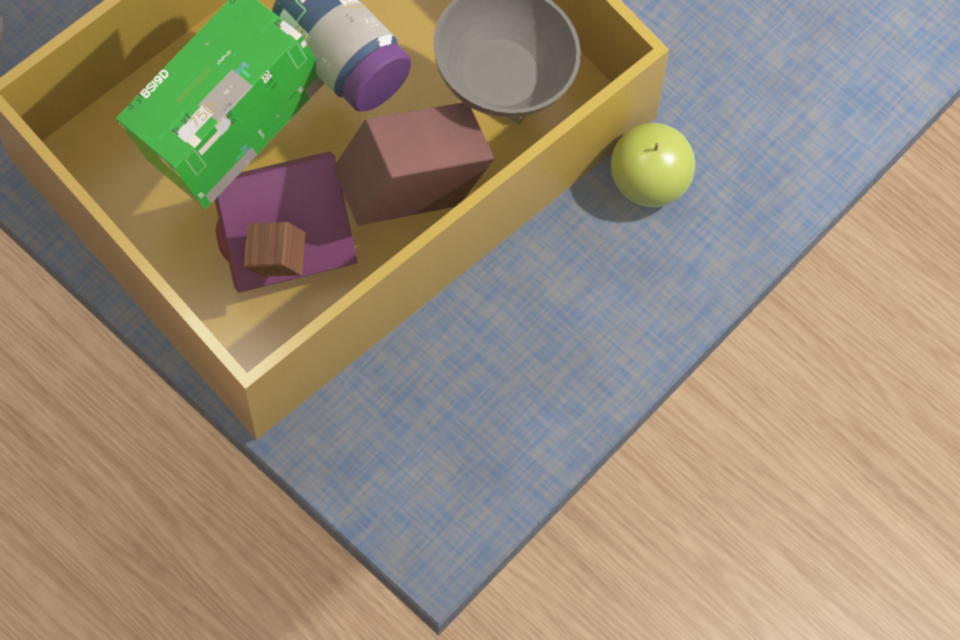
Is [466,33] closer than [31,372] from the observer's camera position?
Yes

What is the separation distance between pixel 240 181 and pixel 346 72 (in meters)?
0.116

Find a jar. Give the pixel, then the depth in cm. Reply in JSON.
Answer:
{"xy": [349, 49], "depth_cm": 190.7}

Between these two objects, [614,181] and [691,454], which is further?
[691,454]

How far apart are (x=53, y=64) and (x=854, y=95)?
61.5 cm

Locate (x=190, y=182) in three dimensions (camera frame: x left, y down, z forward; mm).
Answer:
(207, -98, 1896)

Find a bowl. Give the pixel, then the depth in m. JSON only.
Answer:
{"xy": [506, 54], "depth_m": 1.978}

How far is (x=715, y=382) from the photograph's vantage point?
295.9 centimetres

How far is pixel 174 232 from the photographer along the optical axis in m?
2.010

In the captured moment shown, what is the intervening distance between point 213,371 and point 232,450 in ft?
3.357

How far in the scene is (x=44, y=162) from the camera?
6.252ft

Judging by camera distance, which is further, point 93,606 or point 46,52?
point 93,606

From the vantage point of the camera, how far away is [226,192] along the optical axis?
1.946 m

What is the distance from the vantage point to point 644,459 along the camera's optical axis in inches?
115.25

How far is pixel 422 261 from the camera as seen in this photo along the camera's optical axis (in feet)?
6.264

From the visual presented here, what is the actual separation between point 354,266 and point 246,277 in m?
0.088

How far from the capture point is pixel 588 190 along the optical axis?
203.0 centimetres

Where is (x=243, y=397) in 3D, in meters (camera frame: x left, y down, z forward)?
(0.168, 0.055, 1.877)

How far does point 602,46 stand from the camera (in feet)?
6.630
